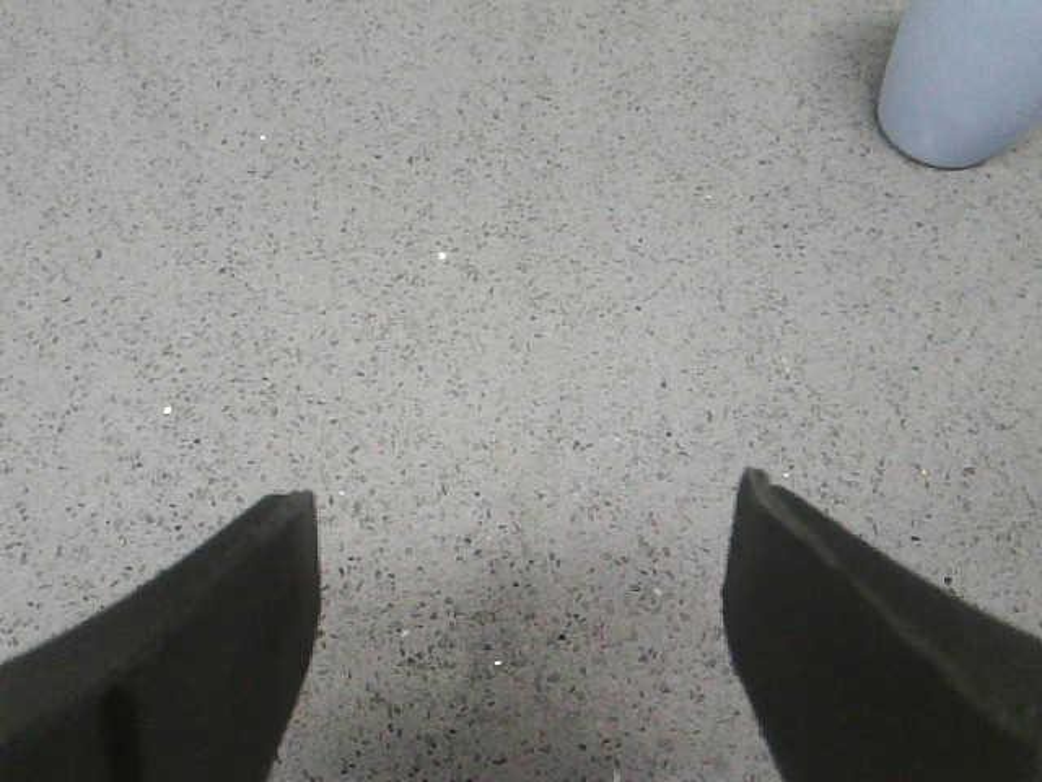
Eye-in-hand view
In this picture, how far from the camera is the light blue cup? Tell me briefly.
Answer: I'd estimate 302 mm.
